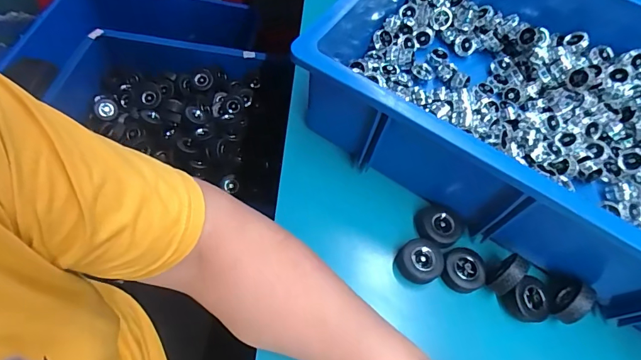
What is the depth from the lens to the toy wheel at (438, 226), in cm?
37.9
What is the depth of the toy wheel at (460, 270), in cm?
35.5
